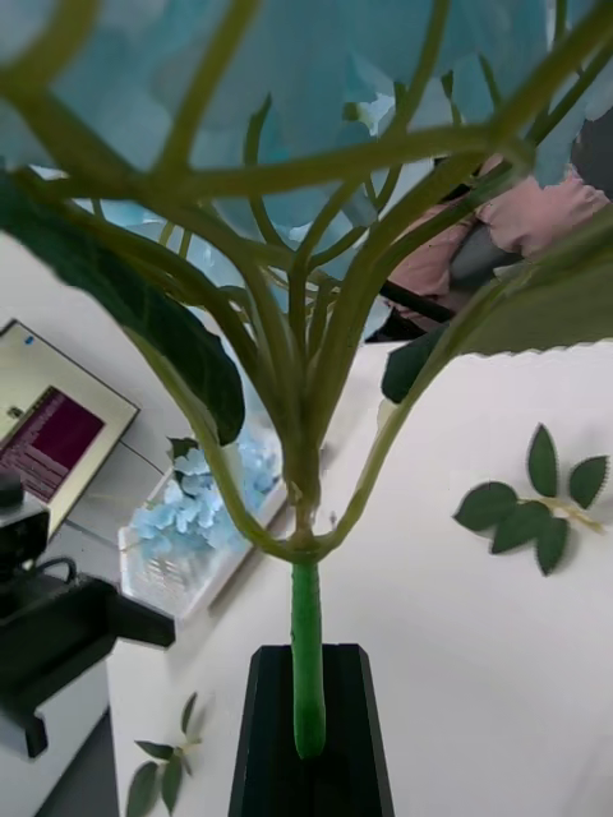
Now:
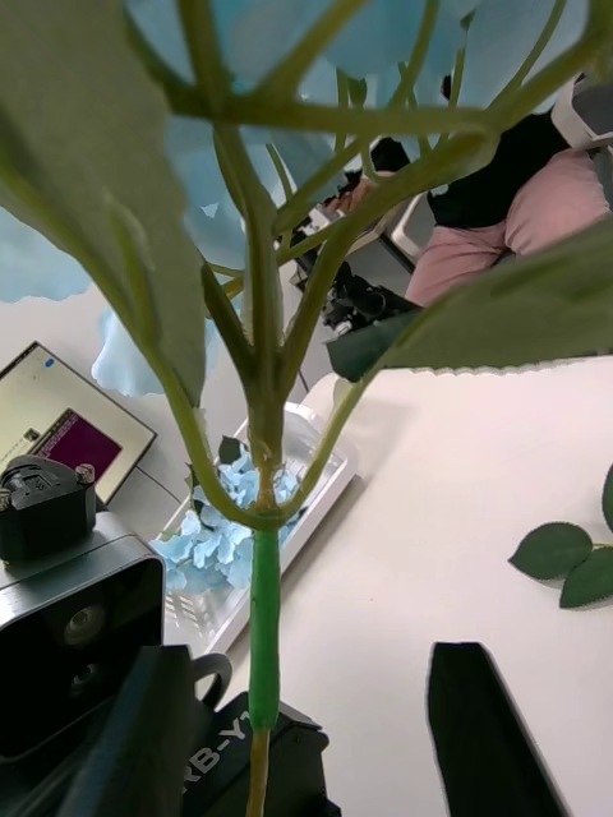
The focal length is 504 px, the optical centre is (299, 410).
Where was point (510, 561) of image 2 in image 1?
[453, 516]
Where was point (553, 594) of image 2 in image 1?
[485, 542]
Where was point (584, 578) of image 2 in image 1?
[510, 528]
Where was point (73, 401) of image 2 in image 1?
[55, 378]
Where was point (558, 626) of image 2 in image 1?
[488, 567]
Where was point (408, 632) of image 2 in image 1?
[366, 581]
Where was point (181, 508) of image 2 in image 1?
[164, 479]
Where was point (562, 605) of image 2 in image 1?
[493, 551]
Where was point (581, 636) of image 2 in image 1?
[505, 575]
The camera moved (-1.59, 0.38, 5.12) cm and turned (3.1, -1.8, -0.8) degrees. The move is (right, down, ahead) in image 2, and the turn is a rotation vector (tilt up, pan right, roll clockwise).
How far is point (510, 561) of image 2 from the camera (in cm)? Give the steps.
In image 1: (453, 516)
Lens distortion: small
Corrected for the turn = (453, 516) rotated by (-3.1, 1.8, 0.8) degrees = (471, 548)
Shift in x = 471 - 510 = -39 px
Pixels from centre = 471 - 299 = 172 px
Depth = (focal length * move right - pixels from centre * move ahead) / shift = (504 * (-1.59) - 172 * 5.12) / (-39) = (-801.36 - 880.64) / (-39) = -1682 / (-39) = 43.1 cm
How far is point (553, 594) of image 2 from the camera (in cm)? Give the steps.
In image 1: (485, 542)
Lens distortion: small
Corrected for the turn = (485, 542) rotated by (-3.1, 1.8, 0.8) degrees = (504, 576)
Shift in x = 504 - 553 = -49 px
Pixels from centre = 504 - 299 = 205 px
Depth = (focal length * move right - pixels from centre * move ahead) / shift = (504 * (-1.59) - 205 * 5.12) / (-49) = (-801.36 - 1049.6) / (-49) = -1850.96 / (-49) = 37.8 cm
